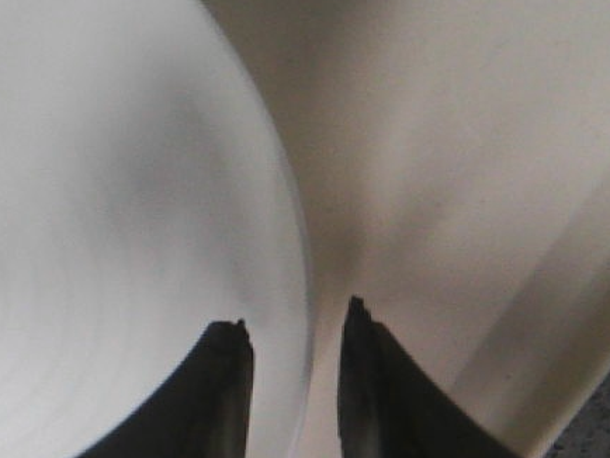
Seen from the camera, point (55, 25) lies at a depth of 14.3 cm.
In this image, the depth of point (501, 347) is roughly 14.8 cm.
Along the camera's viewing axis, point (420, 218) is 14.5 cm out.
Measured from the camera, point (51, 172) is 14.7 cm away.
